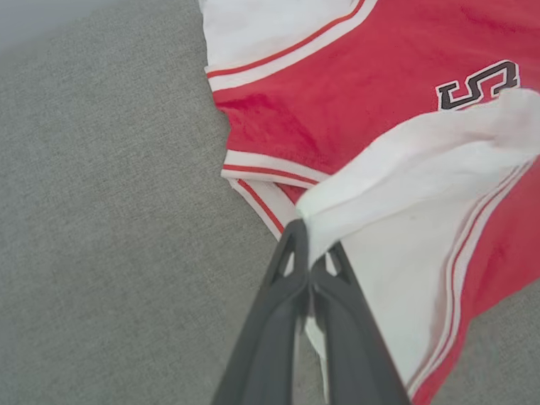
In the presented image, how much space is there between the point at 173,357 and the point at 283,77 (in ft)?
0.66

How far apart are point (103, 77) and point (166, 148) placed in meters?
0.09

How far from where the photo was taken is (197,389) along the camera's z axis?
0.23 metres

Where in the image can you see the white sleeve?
[430, 161]

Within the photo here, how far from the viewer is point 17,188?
279mm

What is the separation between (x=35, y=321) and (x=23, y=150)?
0.13 metres

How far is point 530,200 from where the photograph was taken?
0.21 meters

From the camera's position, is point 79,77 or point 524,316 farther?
point 79,77

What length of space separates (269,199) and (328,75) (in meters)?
0.10

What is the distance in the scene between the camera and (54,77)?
0.30 meters

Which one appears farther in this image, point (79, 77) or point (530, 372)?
point (79, 77)

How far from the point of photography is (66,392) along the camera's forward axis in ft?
0.79

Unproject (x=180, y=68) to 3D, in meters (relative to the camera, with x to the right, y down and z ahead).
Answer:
(-0.074, -0.110, 0.283)

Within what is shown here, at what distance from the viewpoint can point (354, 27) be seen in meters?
0.25

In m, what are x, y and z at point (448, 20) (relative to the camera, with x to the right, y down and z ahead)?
(0.142, -0.146, 0.249)

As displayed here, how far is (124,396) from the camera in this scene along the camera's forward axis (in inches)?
9.19

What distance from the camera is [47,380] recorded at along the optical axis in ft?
0.80
